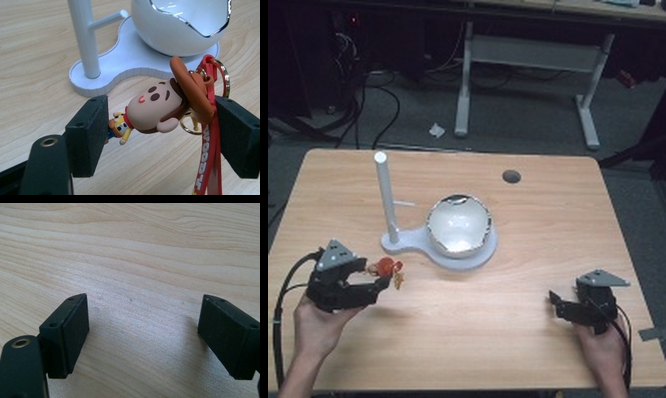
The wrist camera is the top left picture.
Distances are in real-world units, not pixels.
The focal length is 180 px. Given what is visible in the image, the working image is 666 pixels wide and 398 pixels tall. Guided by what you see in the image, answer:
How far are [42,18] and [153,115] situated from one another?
0.320 metres

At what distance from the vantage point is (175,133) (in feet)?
0.673

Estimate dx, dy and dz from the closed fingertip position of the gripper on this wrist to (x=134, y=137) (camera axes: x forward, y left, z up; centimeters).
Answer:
(8.7, 1.2, -3.8)

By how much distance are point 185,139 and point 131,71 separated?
0.114 metres

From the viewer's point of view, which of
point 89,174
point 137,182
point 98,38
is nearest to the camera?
point 89,174

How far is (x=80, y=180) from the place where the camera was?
0.173m

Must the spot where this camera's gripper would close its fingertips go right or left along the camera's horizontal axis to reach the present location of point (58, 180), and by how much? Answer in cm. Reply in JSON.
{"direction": "left", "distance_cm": 3.7}

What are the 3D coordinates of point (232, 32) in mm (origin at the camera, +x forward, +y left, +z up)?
(335, -203, 130)

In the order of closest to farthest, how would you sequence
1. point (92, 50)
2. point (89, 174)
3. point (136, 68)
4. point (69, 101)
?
point (89, 174) < point (92, 50) < point (69, 101) < point (136, 68)

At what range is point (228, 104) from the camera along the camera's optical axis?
8.2 centimetres

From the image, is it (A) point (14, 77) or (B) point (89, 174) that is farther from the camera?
(A) point (14, 77)

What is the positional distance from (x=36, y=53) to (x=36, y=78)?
0.049 m

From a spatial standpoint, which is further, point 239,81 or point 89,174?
point 239,81

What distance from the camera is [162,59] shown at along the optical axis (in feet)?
0.840

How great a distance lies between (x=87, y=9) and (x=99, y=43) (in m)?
0.127

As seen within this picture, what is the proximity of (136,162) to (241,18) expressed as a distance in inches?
15.07

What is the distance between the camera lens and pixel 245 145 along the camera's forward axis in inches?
2.59

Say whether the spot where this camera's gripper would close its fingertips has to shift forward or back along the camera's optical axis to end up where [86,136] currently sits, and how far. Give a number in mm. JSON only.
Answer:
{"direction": "back", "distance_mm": 44}

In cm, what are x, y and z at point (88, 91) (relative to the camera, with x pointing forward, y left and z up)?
(21.9, 5.0, 0.7)

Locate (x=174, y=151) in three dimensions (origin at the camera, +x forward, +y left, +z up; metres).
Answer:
(0.193, -0.049, -0.060)

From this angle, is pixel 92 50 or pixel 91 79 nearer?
pixel 92 50

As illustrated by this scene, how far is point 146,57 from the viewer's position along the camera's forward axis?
257mm

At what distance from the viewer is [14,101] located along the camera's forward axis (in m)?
0.218

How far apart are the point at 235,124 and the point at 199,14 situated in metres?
0.248

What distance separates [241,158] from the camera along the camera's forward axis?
0.223 ft

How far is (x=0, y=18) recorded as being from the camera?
0.308 m

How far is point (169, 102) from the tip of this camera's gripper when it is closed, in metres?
0.028
